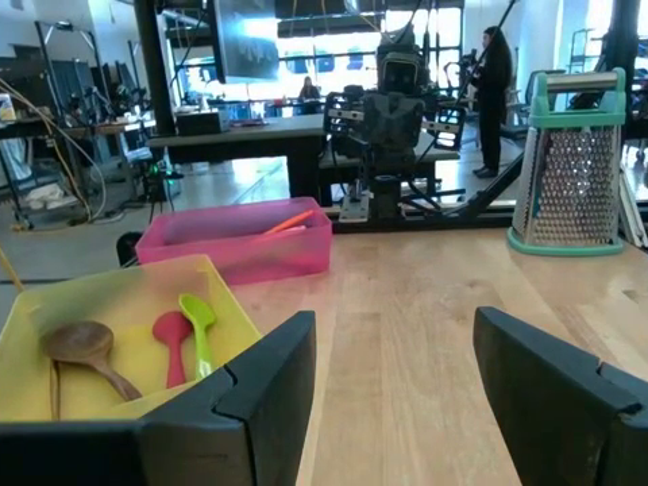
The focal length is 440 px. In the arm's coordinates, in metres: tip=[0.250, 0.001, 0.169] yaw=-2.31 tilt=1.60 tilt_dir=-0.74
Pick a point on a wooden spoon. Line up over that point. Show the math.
Wooden spoon: at (78, 344)
Going straight down, the gripper lands: below the image
Error right in the image: about -0.290 m
Error up in the image: about 0.275 m
Image right, in the arm's axes = (cos(yaw), sin(yaw)) = (cos(-2.31), sin(-2.31)) = (-0.674, -0.739)
Image up, in the arm's axes = (-sin(yaw), cos(yaw)) = (0.739, -0.674)
Move = error right * image right + error up * image up = -0.290 * (-0.674, -0.739) + 0.275 * (0.739, -0.674) = (0.399, 0.029) m
Target = tip + move = (0.250, 0.001) + (0.399, 0.029) = (0.649, 0.030) m
Length of the move = sqrt(0.399^2 + 0.029^2) = 0.400 m
Lined up already (within 0.02 m)? 0.400 >= 0.02, so no
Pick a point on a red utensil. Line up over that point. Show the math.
Red utensil: at (172, 330)
Going straight down, the gripper lands: below the image
Error right in the image: about -0.215 m
Error up in the image: about 0.317 m
Image right, in the arm's axes = (cos(yaw), sin(yaw)) = (cos(-2.31), sin(-2.31)) = (-0.674, -0.739)
Image up, in the arm's axes = (-sin(yaw), cos(yaw)) = (0.739, -0.674)
Move = error right * image right + error up * image up = -0.215 * (-0.674, -0.739) + 0.317 * (0.739, -0.674) = (0.379, -0.055) m
Target = tip + move = (0.250, 0.001) + (0.379, -0.055) = (0.629, -0.054) m
Length of the move = sqrt(0.379^2 + (-0.055)^2) = 0.383 m
Lined up already (within 0.02 m)? 0.383 >= 0.02, so no
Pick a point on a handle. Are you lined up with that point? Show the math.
Handle: at (174, 371)
Going straight down, the gripper lands: below the image
Error right in the image: about -0.185 m
Error up in the image: about 0.247 m
Image right, in the arm's axes = (cos(yaw), sin(yaw)) = (cos(-2.31), sin(-2.31)) = (-0.674, -0.739)
Image up, in the arm's axes = (-sin(yaw), cos(yaw)) = (0.739, -0.674)
Move = error right * image right + error up * image up = -0.185 * (-0.674, -0.739) + 0.247 * (0.739, -0.674) = (0.307, -0.030) m
Target = tip + move = (0.250, 0.001) + (0.307, -0.030) = (0.557, -0.029) m
Length of the move = sqrt(0.307^2 + (-0.030)^2) = 0.308 m
Lined up (within 0.02 m)? 0.308 >= 0.02, so no
